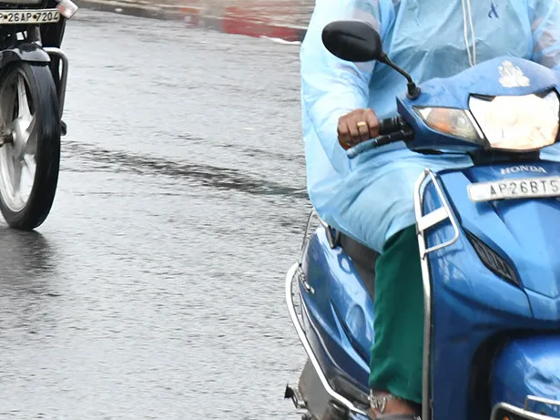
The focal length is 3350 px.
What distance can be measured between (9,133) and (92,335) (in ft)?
9.72

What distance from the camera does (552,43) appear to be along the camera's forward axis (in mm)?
8283

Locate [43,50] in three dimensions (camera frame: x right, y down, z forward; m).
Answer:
(-0.97, -0.65, 13.73)

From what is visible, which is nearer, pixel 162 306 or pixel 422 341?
pixel 422 341

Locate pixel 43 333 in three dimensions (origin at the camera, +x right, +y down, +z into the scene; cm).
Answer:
(-78, 41, 1104)

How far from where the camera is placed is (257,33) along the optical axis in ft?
78.3

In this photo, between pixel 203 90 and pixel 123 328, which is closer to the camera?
pixel 123 328

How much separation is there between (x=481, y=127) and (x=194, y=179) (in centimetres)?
845

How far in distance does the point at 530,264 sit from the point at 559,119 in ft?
1.33

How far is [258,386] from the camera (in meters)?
10.1

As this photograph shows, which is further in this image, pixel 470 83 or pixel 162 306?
pixel 162 306

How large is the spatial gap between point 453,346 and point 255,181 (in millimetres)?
8476

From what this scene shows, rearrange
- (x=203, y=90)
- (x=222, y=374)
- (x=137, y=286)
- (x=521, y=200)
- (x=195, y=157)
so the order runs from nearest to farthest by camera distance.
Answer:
(x=521, y=200) → (x=222, y=374) → (x=137, y=286) → (x=195, y=157) → (x=203, y=90)

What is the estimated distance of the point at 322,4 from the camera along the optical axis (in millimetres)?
8155

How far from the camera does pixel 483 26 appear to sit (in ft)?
26.6

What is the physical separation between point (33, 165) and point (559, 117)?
669cm

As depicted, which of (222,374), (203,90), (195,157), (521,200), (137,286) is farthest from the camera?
(203,90)

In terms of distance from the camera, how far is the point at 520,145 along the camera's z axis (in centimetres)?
702

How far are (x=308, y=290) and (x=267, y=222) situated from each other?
18.3ft

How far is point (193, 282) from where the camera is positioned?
12.3 m

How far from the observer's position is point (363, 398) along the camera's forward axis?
304 inches

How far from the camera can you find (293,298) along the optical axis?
8939 millimetres

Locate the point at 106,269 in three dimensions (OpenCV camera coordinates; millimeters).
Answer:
(-654, 222, 12618)
